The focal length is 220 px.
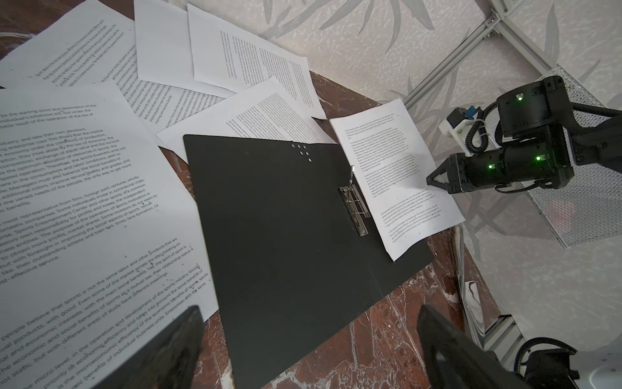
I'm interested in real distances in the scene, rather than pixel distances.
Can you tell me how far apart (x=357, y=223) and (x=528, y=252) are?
53.6 cm

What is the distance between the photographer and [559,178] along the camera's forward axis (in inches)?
11.57

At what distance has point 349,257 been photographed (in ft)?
1.235

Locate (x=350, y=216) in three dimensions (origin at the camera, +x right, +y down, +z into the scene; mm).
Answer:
(78, 41, 426)

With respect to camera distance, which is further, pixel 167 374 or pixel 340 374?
pixel 340 374

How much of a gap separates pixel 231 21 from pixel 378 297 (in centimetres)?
62.7

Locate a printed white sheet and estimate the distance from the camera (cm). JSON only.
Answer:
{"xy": [397, 175], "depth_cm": 46.2}

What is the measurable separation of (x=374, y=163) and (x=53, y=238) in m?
0.454

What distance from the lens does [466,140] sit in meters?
0.381

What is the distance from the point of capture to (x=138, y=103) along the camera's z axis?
0.295 m

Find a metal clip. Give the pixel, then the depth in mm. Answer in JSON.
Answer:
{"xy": [353, 208], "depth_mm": 431}

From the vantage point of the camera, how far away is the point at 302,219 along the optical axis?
358mm

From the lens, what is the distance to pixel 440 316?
0.084 meters

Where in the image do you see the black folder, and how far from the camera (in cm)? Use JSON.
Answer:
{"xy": [286, 219], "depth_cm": 34.1}

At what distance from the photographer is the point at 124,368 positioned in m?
0.063

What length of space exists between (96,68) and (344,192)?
41.1cm

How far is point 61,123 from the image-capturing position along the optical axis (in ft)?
0.774

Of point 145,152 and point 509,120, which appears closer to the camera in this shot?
point 145,152

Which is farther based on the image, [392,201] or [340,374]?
[392,201]

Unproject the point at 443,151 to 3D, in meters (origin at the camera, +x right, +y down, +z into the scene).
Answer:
(0.475, -0.139, 0.778)
